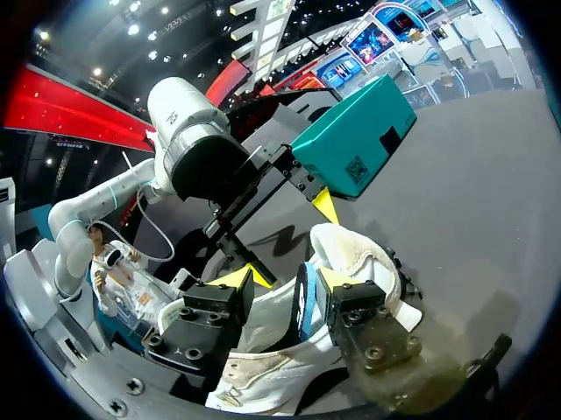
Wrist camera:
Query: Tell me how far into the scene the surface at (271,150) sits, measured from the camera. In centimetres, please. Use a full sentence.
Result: The distance from the camera to the surface at (271,150) is 18.2 centimetres.
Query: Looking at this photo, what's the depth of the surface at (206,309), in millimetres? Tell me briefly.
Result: The depth of the surface at (206,309) is 69 millimetres.
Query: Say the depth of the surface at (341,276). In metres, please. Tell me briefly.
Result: The surface at (341,276) sits 0.099 metres from the camera.
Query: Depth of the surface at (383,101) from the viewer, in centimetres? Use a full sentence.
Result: Measured from the camera, the surface at (383,101) is 32.8 centimetres away.
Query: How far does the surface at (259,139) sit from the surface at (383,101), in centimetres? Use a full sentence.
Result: In the real scene, the surface at (383,101) and the surface at (259,139) are separated by 230.7 centimetres, point to point.
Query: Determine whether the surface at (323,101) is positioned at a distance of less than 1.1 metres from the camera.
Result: No
